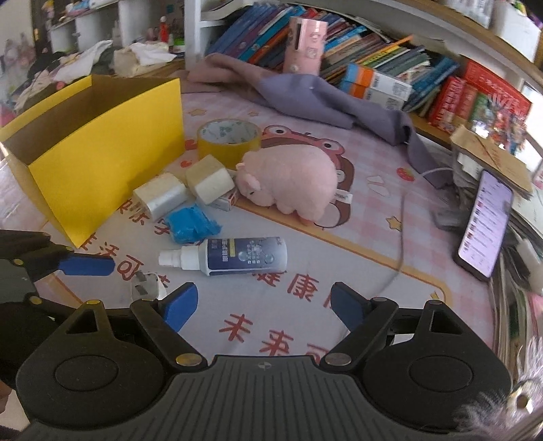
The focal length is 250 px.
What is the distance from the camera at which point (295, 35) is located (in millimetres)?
414

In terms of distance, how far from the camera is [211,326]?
199 millimetres

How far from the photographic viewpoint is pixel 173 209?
0.279 m

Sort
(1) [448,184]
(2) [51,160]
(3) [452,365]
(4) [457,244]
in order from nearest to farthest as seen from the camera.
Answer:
(3) [452,365] < (2) [51,160] < (4) [457,244] < (1) [448,184]

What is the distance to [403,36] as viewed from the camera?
41.9 cm

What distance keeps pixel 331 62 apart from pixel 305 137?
269mm

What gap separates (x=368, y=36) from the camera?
0.418m

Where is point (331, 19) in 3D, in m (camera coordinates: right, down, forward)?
(0.157, -0.470, 0.418)

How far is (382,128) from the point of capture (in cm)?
42.5

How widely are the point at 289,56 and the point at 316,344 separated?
54.1cm

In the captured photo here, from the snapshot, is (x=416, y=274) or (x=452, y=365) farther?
(x=416, y=274)

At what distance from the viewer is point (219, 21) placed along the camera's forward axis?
531 millimetres

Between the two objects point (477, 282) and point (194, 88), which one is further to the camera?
point (194, 88)

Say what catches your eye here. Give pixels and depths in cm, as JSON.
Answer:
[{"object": "spray bottle", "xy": [238, 256], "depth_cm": 21.3}]

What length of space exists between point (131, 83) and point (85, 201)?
203 millimetres

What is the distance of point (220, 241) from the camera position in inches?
8.63

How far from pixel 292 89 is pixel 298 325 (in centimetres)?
41.1

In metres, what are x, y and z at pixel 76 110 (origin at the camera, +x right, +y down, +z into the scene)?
(-0.336, -0.208, 0.331)
